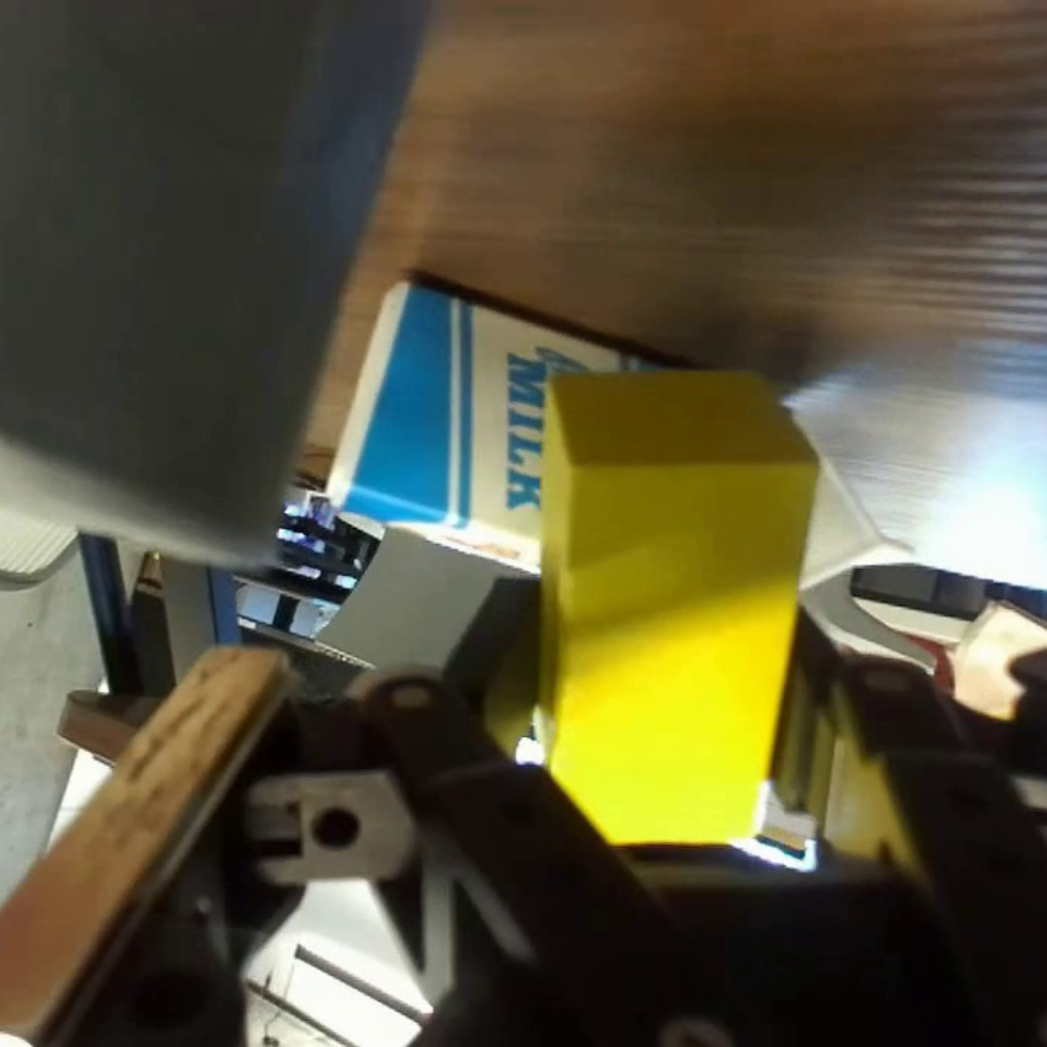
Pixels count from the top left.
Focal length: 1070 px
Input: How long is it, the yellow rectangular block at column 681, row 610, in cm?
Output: Roughly 6.8cm
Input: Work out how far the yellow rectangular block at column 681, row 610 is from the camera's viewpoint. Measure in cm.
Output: Roughly 13.9cm
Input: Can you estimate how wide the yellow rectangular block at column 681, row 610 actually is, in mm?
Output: Roughly 33mm
